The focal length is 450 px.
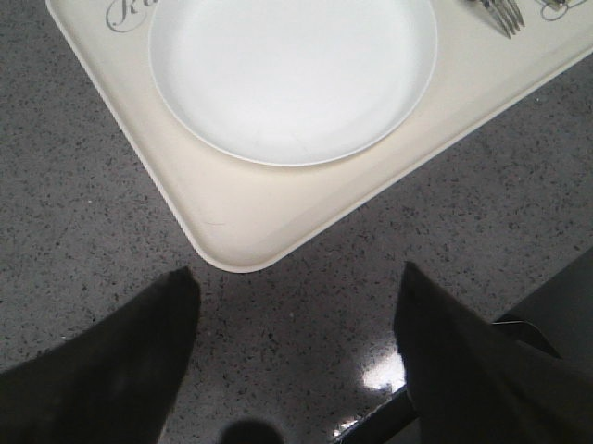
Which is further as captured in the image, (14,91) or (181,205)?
(14,91)

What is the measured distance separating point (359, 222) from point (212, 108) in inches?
4.83

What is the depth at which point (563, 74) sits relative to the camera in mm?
304

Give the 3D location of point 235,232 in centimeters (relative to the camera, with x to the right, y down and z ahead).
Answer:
(-3.7, 1.9, 27.5)

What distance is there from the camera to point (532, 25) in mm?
317

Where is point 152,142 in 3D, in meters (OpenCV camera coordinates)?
(-0.094, -0.038, 0.295)

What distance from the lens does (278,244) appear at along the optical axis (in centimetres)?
27.1

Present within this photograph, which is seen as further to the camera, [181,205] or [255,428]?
[181,205]

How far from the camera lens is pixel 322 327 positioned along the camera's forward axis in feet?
0.836

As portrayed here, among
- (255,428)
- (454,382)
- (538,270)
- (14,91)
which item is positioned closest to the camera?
(454,382)

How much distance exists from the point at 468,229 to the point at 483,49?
0.424ft

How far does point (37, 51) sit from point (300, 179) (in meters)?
0.211

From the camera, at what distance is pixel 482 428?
0.255ft

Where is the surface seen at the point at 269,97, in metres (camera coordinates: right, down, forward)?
(-0.019, -0.069, 0.303)

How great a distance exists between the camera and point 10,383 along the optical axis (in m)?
0.067

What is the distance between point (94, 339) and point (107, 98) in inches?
9.86

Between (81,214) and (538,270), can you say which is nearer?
(538,270)

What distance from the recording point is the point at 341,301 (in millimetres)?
260

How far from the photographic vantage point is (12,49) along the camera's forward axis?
0.325 m

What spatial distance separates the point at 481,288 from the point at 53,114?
292 millimetres

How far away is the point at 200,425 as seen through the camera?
241 mm

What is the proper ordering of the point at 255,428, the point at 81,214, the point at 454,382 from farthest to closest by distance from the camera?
the point at 81,214 → the point at 255,428 → the point at 454,382

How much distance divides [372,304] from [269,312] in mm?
59
